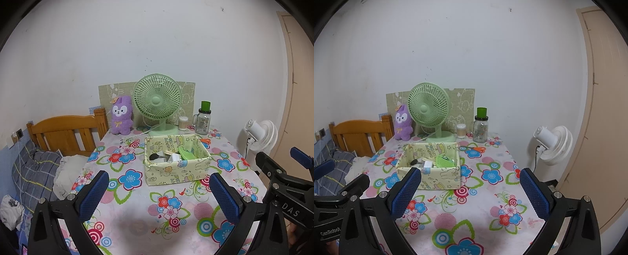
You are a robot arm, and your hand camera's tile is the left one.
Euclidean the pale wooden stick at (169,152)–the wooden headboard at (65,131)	82.4 cm
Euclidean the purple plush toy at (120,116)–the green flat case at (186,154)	41.9 cm
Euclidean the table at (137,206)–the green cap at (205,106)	55.8 cm
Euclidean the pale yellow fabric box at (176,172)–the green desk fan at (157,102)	30.1 cm
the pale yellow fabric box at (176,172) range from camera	33.5 cm
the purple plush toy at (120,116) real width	11.9 cm
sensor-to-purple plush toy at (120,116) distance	63.9 cm
